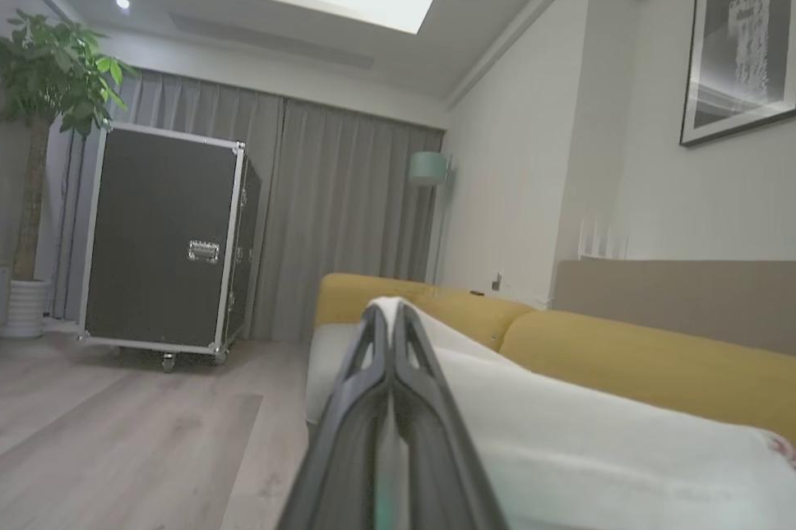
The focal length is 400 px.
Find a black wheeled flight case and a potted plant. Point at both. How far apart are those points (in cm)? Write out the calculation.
Black wheeled flight case: at (165, 244), depth ~ 209.9 cm
Potted plant: at (45, 62), depth ~ 212.9 cm
Offset in the image plane ~ 125.0 cm
Depth offset = 212.9 - 209.9 = 3.0 cm
Total distance = sqrt(offset in the image plane**2 + depth offset**2) = sqrt(125.0**2 + 3.0**2) = 125.0 cm
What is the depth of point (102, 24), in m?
2.92
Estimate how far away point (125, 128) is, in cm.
201.6
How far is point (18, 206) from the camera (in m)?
2.50
